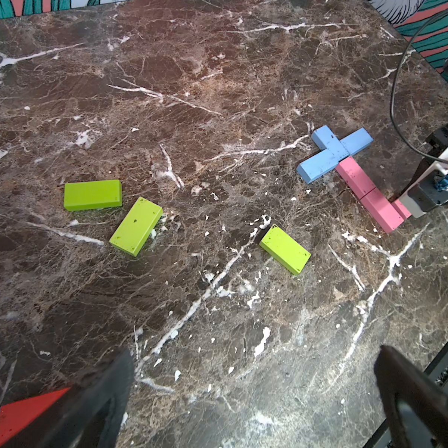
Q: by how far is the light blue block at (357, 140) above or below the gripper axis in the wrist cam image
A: 6 mm up
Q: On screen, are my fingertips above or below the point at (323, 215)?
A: below
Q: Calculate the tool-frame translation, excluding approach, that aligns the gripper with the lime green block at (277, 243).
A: 31 mm to the right / 82 mm down
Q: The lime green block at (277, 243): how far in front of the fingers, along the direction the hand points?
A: approximately 205 mm
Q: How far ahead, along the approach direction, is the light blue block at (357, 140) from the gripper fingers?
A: approximately 363 mm
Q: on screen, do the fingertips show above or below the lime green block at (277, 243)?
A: below
